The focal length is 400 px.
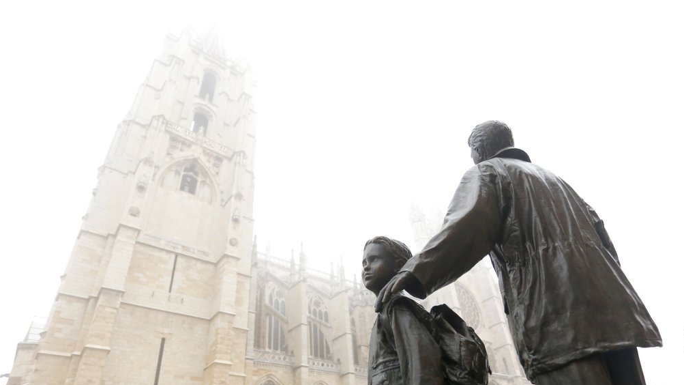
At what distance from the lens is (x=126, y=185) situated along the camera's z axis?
17654 mm

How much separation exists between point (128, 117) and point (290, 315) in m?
13.9

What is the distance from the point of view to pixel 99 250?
15.5 metres

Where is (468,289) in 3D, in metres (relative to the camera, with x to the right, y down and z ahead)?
(11.59, 8.82, 35.29)

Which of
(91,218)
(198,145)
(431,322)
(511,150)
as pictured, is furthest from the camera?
(198,145)

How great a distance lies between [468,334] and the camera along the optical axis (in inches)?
73.6

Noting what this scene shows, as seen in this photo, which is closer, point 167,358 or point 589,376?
point 589,376

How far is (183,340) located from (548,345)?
16.3m

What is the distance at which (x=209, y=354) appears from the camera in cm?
1550

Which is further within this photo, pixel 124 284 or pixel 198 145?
pixel 198 145

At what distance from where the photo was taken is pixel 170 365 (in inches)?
577

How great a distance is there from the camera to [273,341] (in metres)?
23.3

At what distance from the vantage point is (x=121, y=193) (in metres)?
17.3

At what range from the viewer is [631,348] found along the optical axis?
147 cm

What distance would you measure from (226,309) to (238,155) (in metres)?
8.41

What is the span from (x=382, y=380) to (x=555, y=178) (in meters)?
1.32

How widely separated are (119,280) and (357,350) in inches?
651

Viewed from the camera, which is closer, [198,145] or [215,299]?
[215,299]

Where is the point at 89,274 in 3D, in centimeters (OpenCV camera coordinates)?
(-910, 299, 1490)

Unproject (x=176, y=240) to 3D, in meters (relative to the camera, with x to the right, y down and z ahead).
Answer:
(-7.13, 2.11, 17.66)

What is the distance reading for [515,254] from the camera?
176 centimetres

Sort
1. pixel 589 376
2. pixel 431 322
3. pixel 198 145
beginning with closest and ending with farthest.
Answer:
pixel 589 376
pixel 431 322
pixel 198 145

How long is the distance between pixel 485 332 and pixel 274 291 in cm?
1908
